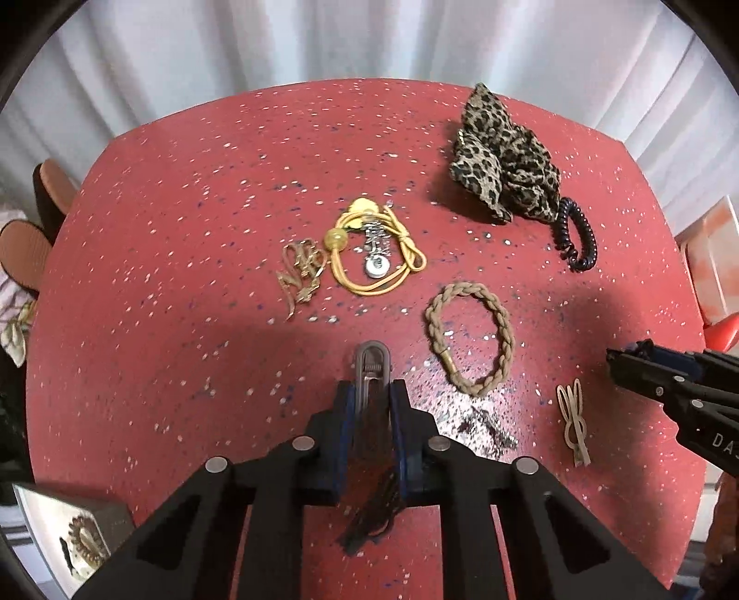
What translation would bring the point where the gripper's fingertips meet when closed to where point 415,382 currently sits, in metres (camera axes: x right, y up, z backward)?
(0.022, 0.001, -0.012)

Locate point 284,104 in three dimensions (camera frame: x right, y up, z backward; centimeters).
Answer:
(-8.6, 20.7, -21.3)

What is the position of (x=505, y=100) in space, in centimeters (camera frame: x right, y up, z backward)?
(15.5, 25.3, -23.8)

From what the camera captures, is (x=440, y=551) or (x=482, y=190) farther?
(x=482, y=190)

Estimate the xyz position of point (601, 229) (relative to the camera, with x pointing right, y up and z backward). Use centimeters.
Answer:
(20.3, 7.7, -18.5)

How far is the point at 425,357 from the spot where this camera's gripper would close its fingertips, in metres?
0.034

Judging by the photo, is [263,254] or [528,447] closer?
[528,447]

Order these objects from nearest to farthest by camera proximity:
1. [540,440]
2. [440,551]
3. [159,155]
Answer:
[440,551], [540,440], [159,155]

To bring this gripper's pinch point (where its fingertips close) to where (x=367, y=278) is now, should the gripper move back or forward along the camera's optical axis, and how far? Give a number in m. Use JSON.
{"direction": "forward", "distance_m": 0.026}

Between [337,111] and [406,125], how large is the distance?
0.209 ft

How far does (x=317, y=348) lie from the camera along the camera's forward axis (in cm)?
14.5

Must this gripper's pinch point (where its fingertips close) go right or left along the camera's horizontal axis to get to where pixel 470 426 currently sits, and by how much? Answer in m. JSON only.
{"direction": "right", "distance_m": 0.051}

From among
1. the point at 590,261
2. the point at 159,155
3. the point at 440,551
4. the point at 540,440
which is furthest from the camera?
the point at 159,155

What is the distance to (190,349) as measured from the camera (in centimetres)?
14.1

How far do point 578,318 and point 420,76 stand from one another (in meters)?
0.361

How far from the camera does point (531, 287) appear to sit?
16.2cm

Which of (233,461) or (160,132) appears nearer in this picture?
(233,461)

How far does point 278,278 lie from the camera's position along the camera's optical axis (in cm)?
15.5

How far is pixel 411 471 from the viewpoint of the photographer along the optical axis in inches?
2.62

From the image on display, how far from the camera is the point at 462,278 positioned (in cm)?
16.1

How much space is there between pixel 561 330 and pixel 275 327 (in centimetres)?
17.3

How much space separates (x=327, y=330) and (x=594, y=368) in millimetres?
175

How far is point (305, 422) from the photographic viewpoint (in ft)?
0.440

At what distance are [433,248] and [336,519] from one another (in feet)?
0.528

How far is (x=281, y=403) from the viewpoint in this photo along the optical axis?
0.446 ft

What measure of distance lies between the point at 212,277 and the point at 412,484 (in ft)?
0.514

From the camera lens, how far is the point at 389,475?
0.415 ft
